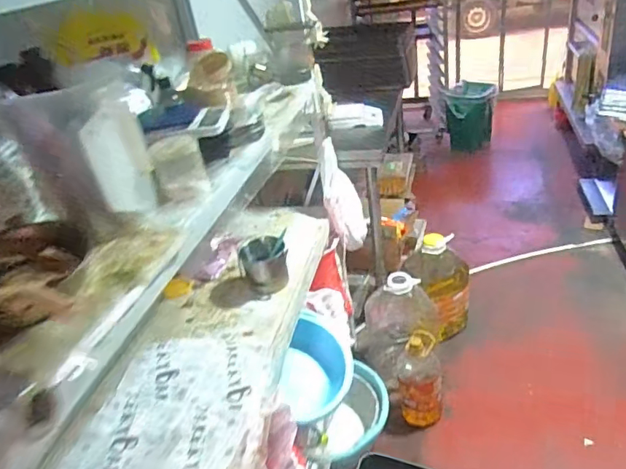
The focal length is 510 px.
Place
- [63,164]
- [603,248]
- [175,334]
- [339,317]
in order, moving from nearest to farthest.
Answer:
[63,164] → [175,334] → [339,317] → [603,248]

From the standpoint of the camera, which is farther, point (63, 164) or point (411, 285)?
point (411, 285)

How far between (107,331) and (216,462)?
18.65 inches

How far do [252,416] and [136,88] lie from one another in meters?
0.78

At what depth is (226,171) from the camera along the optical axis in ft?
3.52

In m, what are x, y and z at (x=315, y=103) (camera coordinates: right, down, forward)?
(0.010, -0.421, 1.652)

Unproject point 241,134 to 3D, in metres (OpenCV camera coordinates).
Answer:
(-0.159, -0.227, 1.176)

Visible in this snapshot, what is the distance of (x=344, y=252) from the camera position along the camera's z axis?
1850mm

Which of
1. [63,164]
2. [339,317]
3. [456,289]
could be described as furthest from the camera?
[456,289]

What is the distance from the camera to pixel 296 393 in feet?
5.04

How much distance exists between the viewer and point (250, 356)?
4.106ft

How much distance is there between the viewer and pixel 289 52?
5.200 feet

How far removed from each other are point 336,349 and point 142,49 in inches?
39.04

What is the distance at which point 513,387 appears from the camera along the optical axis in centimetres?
172.2

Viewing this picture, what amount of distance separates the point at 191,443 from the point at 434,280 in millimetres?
1285

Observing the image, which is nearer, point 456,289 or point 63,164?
point 63,164

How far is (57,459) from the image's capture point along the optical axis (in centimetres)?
110.1

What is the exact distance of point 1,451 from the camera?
519mm

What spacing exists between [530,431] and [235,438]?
3.589 ft

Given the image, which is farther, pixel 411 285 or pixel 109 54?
pixel 411 285

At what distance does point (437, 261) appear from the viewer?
2078 millimetres

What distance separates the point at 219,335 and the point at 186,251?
0.54 m

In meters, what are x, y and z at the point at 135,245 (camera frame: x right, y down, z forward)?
(-0.296, 0.019, 0.887)
